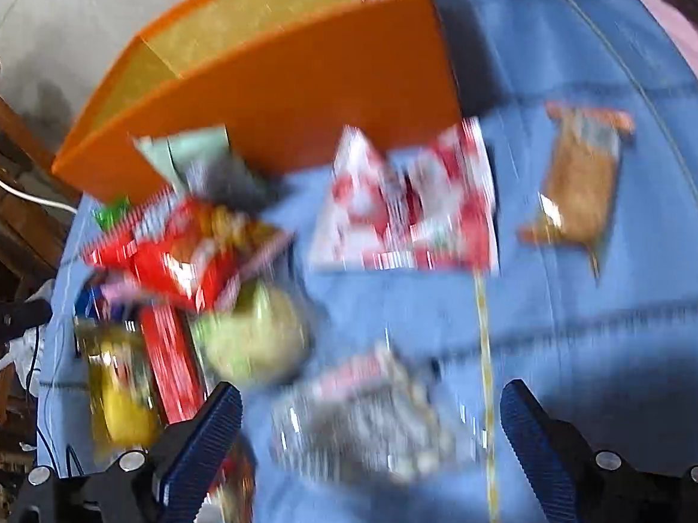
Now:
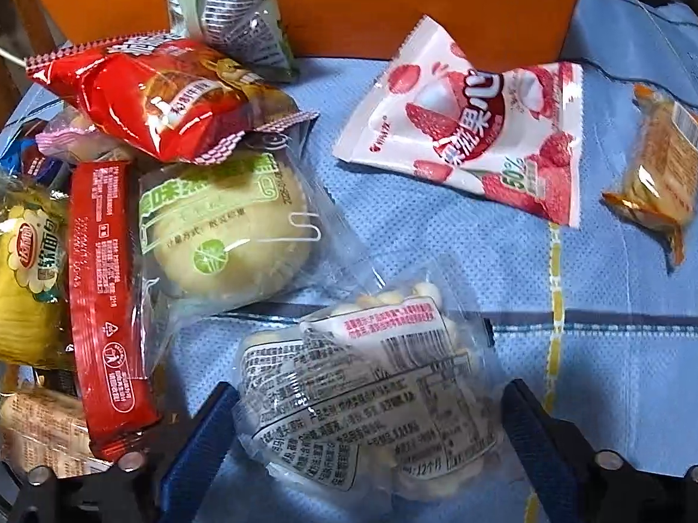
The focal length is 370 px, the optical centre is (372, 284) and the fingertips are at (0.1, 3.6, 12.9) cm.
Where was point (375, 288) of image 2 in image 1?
[350, 360]
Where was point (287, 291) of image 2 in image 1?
[300, 370]
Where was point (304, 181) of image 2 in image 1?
[290, 297]
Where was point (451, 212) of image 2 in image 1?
[399, 287]
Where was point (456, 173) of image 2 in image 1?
[397, 254]
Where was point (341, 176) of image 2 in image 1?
[320, 280]
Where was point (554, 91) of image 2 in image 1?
[457, 159]
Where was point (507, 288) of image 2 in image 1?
[444, 335]
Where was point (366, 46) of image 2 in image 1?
[315, 156]
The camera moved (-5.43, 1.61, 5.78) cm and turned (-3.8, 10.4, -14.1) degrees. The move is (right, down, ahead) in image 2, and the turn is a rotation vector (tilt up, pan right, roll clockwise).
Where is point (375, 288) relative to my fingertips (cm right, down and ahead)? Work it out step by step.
Match in image 1: (350, 360)
Lens distortion: small
Corrected for the turn = (350, 360) rotated by (3.8, -10.4, 14.1) degrees = (267, 321)
Parallax in x = 267 - 375 = -108 px
Pixels from centre = 267 - 372 = -105 px
Depth = (focal length * move right - pixels from centre * move ahead) / parallax = (370 * (-5.43) - (-105) * 5.78) / (-108) = (-2009.1 - (-606.9)) / (-108) = -1402.2 / (-108) = 13.0 cm
Right of the camera = (x - centre x) * depth / focal length = (375 - 372) * 13.0 / 370 = 0.1 cm
Down from the camera = (y - centre y) * depth / focal length = (288 - 284) * 13.0 / 370 = 0.1 cm
Offset = (right, down, depth) - fingertips = (0.1, 0.1, 13.0) - (0.1, 3.6, 12.9) = (0.0, -3.5, 0.1) cm
Is that point where the fingertips would close? no
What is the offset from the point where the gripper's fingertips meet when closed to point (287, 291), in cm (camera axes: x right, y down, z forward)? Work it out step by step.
Match in image 1: (300, 370)
Lens distortion: small
Corrected for the turn = (300, 370) rotated by (3.8, -10.4, 14.1) degrees = (212, 319)
Parallax in x = 212 - 287 = -75 px
Pixels from centre = 212 - 372 = -160 px
Depth = (focal length * move right - pixels from centre * move ahead) / parallax = (370 * (-5.43) - (-160) * 5.78) / (-75) = (-2009.1 - (-924.8)) / (-75) = -1084.3 / (-75) = 14.5 cm
Right of the camera = (x - centre x) * depth / focal length = (287 - 372) * 14.5 / 370 = -3.3 cm
Down from the camera = (y - centre y) * depth / focal length = (291 - 284) * 14.5 / 370 = 0.3 cm
Offset = (right, down, depth) - fingertips = (-3.3, 0.3, 14.5) - (0.1, 3.6, 12.9) = (-3.4, -3.3, 1.6) cm
Is that point where the fingertips would close? no
